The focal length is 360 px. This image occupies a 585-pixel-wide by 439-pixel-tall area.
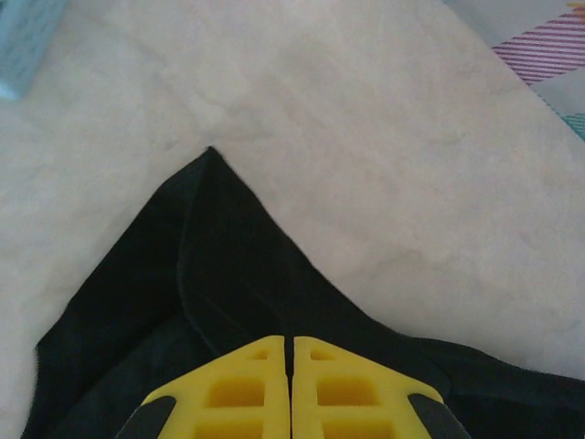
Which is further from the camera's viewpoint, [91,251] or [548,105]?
[548,105]

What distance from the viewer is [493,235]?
431 millimetres

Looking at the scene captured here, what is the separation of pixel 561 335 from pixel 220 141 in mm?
535

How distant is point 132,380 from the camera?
0.806 feet

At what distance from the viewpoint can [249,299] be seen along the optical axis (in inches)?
10.66

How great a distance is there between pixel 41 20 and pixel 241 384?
0.238 metres

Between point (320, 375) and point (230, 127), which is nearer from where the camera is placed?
point (320, 375)

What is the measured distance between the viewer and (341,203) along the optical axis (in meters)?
0.335

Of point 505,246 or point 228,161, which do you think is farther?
point 505,246

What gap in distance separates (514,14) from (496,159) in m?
0.157

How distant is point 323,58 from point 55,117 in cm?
22.1

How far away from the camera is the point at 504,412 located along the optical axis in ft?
1.202

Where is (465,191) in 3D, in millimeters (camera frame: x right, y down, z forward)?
(204, -33, 409)

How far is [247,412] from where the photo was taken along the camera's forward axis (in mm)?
58

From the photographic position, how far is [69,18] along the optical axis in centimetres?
23.8

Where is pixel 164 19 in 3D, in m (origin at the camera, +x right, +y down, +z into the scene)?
(-0.092, -0.150, 0.265)

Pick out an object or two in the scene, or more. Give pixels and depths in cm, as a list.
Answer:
- black cloth [219, 265]: 26.6 cm

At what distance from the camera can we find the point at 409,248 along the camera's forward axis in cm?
37.2
